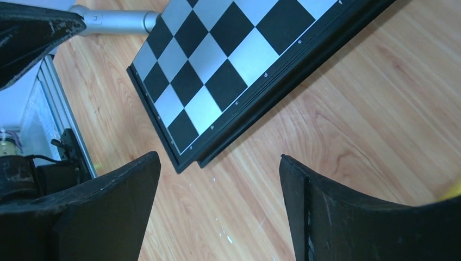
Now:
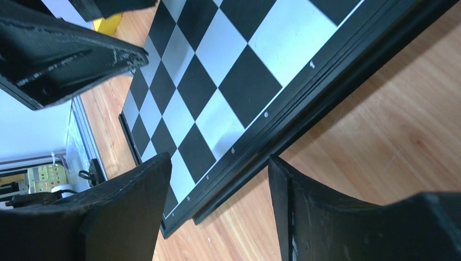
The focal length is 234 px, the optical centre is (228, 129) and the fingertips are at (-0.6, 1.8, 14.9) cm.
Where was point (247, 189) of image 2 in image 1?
[259, 124]
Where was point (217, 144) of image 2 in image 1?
[250, 72]
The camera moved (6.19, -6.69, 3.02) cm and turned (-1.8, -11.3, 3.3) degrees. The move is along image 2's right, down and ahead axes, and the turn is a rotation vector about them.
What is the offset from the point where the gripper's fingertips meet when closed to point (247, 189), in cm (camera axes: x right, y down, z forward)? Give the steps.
Same point in image 1: (259, 124)
Lens distortion: small
Without the rotation = (259, 124) rotated by (1.8, 11.3, -3.3) degrees = (307, 113)
Disparity in y = 113 - 189 = -76 px
Pixels from centre = 113 - 129 = -16 px
Depth = (focal length * move down - pixels from centre * move ahead) / disparity = (234 * (-6.69) - (-16) * 3.02) / (-76) = (-1565.46 - (-48.32)) / (-76) = -1517.14 / (-76) = 20.0 cm
Right of the camera = (x - centre x) * depth / focal length = (247 - 228) * 20.0 / 234 = 1.6 cm
Down from the camera = (y - centre y) * depth / focal length = (189 - 129) * 20.0 / 234 = 5.1 cm
From the fingertips = (right, down, depth) - fingertips = (1.6, 5.1, 20.0) - (-0.6, 1.8, 14.9) = (2.2, 3.3, 5.1) cm
Would the fingertips close on that exact spot? no
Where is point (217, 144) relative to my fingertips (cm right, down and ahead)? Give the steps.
Same point in image 1: (250, 72)
Lens distortion: small
Without the rotation = (250, 72) rotated by (1.8, 11.3, -3.3) degrees = (295, 59)
Disparity in y = 59 - 144 = -85 px
Pixels from centre = 59 - 129 = -70 px
Depth = (focal length * move down - pixels from centre * move ahead) / disparity = (234 * (-6.69) - (-70) * 3.02) / (-85) = (-1565.46 - (-211.4)) / (-85) = -1354.06 / (-85) = 15.9 cm
Right of the camera = (x - centre x) * depth / focal length = (217 - 228) * 15.9 / 234 = -0.7 cm
Down from the camera = (y - centre y) * depth / focal length = (144 - 129) * 15.9 / 234 = 1.0 cm
From the fingertips = (right, down, depth) - fingertips = (-0.7, 1.0, 15.9) - (-0.6, 1.8, 14.9) = (-0.1, -0.8, 1.0) cm
Would the fingertips close on that exact spot? maybe
